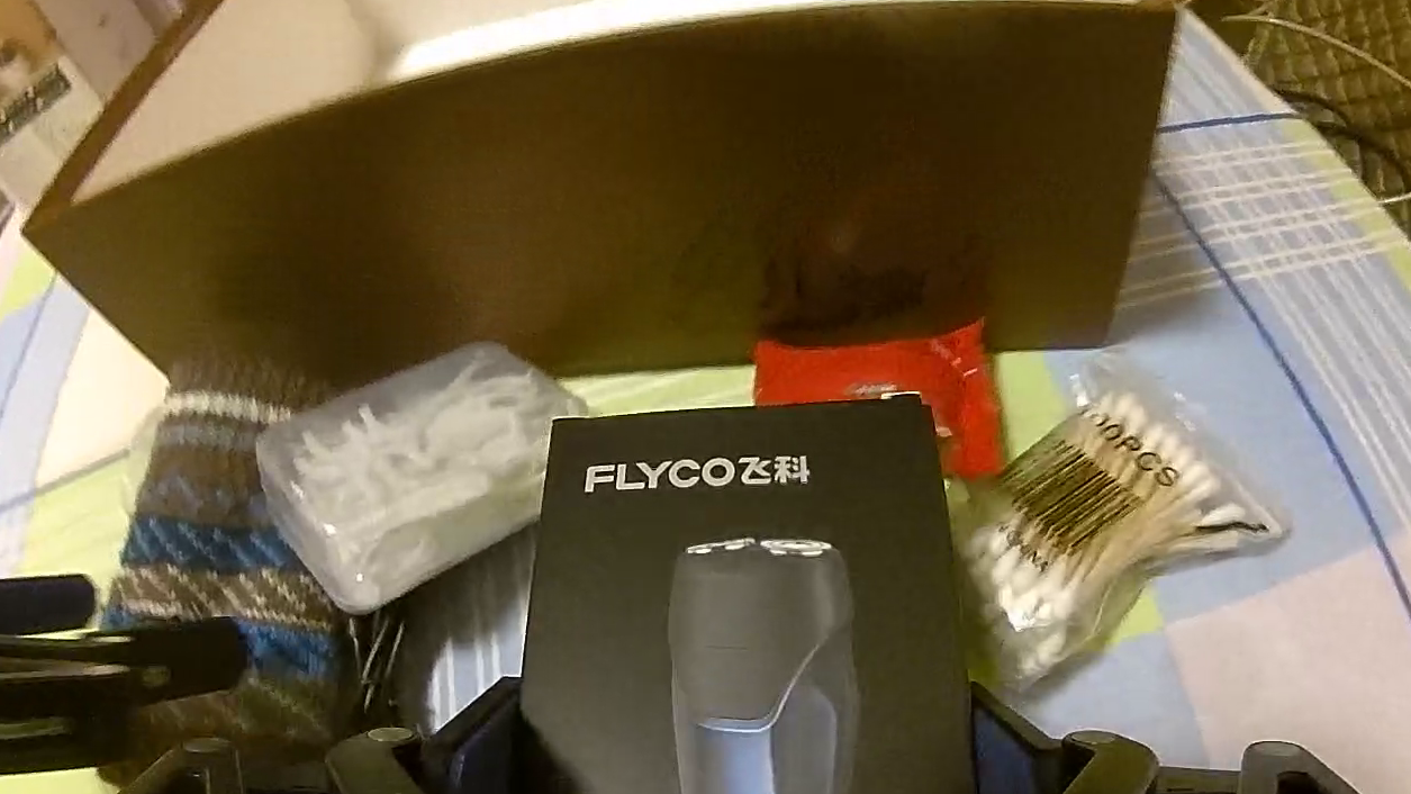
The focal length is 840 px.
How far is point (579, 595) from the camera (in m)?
0.136
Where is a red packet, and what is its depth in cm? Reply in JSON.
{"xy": [944, 368], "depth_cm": 21.4}
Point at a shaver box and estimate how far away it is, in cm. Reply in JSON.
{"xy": [744, 743], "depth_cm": 11.9}
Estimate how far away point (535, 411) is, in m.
0.227
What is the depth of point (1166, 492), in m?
0.183
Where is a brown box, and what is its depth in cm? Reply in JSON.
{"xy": [663, 73], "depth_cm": 15.9}
